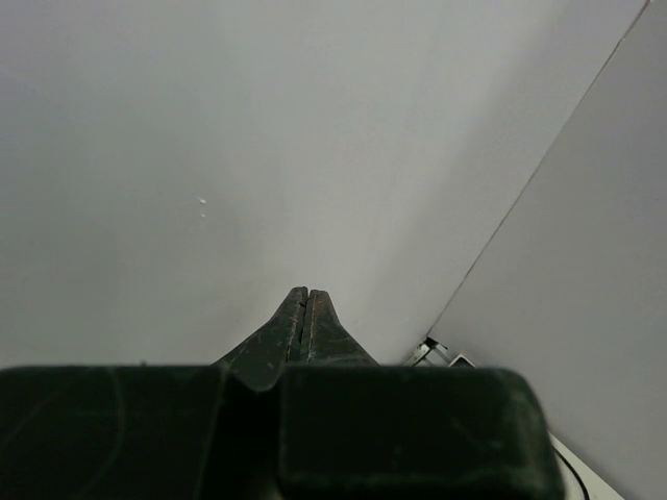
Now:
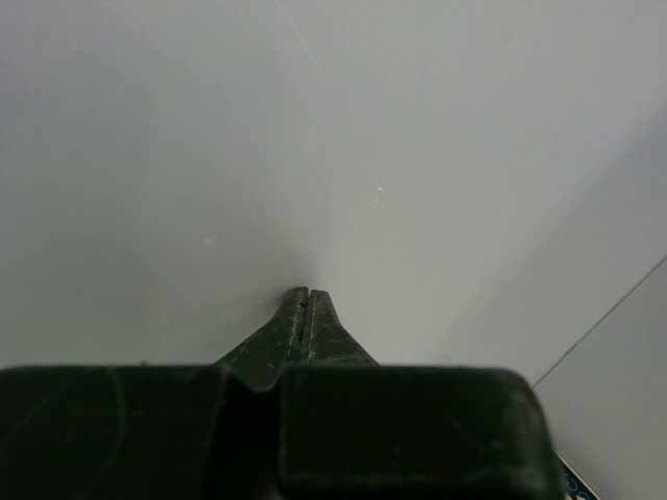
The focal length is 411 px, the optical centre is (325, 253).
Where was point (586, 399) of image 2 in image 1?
[489, 312]
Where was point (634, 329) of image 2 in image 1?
[519, 242]
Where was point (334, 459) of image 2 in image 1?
on the gripper
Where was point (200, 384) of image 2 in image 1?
on the gripper
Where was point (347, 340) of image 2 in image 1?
on the gripper
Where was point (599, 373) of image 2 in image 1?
[496, 286]
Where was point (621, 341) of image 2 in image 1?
[510, 254]
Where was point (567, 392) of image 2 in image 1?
[473, 308]
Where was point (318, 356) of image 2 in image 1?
on the gripper
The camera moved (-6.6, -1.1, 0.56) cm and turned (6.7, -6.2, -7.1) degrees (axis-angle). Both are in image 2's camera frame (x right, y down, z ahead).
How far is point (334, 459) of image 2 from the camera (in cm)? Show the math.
Same point in image 1: it moves with the camera, so can't triangulate
Depth by eye ~ 3.0 cm
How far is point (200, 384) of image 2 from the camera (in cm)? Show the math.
Same point in image 1: it moves with the camera, so can't triangulate
Depth by eye ~ 3.6 cm
